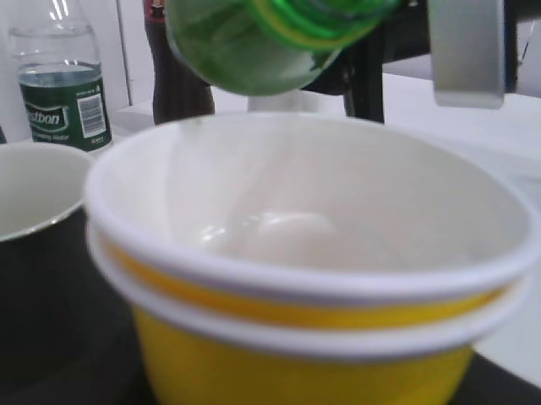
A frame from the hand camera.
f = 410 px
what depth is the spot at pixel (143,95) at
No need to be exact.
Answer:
528 millimetres
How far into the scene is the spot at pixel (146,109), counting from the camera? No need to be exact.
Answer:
504 millimetres
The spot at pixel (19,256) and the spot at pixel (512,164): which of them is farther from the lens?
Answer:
the spot at pixel (512,164)
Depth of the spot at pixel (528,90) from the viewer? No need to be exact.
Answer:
624 millimetres
